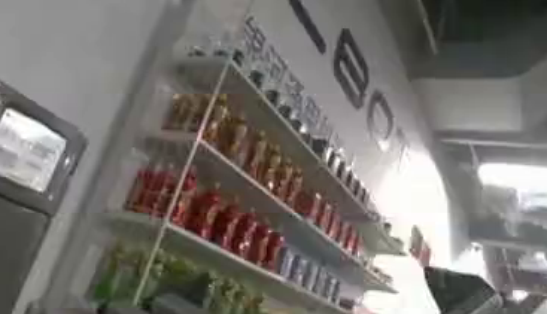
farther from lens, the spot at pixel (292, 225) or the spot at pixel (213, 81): spot at pixel (292, 225)
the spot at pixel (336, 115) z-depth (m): 3.41
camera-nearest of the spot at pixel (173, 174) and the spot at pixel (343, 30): spot at pixel (173, 174)
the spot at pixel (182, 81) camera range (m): 1.90
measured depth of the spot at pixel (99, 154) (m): 1.75
